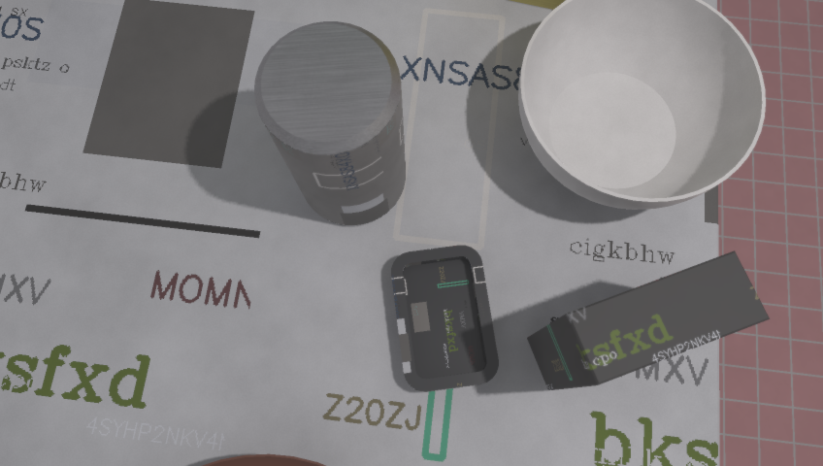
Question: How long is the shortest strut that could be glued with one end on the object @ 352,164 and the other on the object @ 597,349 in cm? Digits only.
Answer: 11.1

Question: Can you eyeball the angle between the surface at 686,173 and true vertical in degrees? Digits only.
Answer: 37

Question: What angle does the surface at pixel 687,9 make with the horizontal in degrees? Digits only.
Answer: 85

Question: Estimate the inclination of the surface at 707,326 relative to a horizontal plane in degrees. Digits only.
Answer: 0

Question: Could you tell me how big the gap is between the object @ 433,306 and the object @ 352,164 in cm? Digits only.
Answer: 2.9

